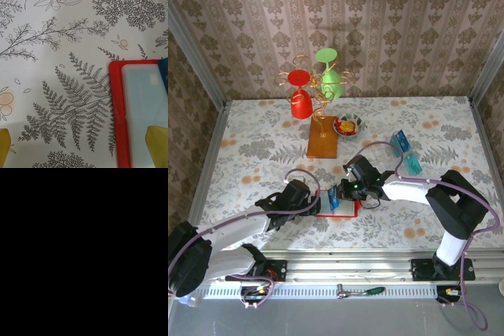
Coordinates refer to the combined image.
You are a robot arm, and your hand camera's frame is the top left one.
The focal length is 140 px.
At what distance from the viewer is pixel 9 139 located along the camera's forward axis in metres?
0.091

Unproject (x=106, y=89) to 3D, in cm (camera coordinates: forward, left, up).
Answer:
(13.2, -2.1, -0.6)

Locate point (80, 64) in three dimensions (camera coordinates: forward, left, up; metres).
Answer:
(0.131, 0.003, 0.019)

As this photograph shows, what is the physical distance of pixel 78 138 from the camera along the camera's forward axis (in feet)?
0.399

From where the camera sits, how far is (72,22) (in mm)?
136

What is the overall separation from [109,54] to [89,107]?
56mm

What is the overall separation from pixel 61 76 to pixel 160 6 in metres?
0.136

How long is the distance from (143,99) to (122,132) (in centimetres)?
3.5

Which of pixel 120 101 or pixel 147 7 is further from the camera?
pixel 147 7

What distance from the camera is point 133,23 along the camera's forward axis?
0.485 feet

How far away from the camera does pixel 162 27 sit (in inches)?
6.04

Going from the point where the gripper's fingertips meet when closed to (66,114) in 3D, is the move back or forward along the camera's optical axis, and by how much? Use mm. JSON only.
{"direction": "forward", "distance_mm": 29}

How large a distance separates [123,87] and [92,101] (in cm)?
3.1

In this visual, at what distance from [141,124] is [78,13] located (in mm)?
123

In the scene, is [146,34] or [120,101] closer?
[120,101]

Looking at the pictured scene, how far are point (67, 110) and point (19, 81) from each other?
5.1 centimetres

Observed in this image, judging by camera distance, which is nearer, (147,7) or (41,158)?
(41,158)

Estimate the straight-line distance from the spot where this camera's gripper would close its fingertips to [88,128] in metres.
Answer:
0.032

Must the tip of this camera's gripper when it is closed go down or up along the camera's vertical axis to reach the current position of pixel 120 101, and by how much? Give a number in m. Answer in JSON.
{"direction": "up", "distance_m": 0.018}

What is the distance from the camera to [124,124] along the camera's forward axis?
0.125 meters

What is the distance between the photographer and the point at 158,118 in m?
0.128

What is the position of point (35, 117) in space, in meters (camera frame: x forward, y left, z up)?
(0.118, 0.043, -0.029)

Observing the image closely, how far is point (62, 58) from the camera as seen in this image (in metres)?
0.129

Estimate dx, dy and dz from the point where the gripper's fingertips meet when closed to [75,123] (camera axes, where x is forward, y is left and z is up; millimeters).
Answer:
(29, 3, -1)

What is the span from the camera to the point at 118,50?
14.0 centimetres
